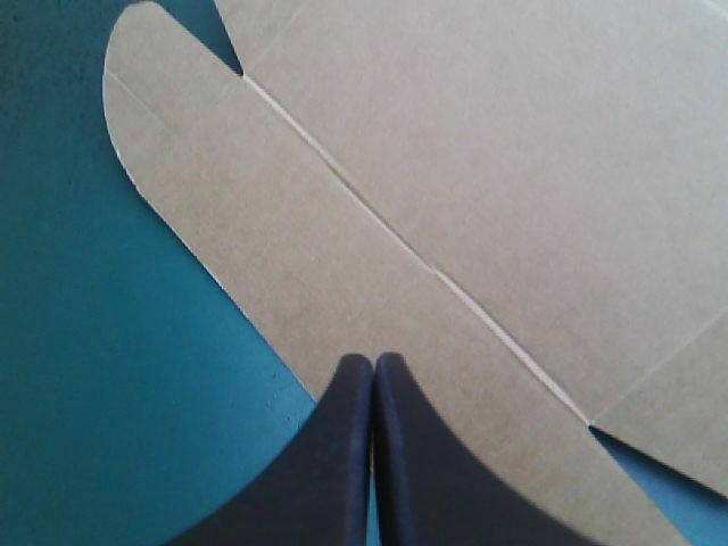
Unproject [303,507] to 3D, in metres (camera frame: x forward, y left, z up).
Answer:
(0.067, 0.007, -0.031)

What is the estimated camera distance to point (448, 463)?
7.8 centimetres

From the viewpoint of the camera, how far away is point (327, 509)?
66 millimetres

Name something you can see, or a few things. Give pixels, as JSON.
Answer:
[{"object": "box", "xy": [478, 171]}, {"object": "teal-green cover", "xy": [92, 377]}]

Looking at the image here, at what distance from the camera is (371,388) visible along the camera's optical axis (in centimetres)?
10.2

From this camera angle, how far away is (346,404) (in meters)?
0.095

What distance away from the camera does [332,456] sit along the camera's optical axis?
3.14 inches

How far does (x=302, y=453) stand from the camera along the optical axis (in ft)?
0.265

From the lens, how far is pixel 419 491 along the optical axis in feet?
0.231

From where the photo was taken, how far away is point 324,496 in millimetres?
69

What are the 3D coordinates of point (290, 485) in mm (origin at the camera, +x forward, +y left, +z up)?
(72, 9, -30)
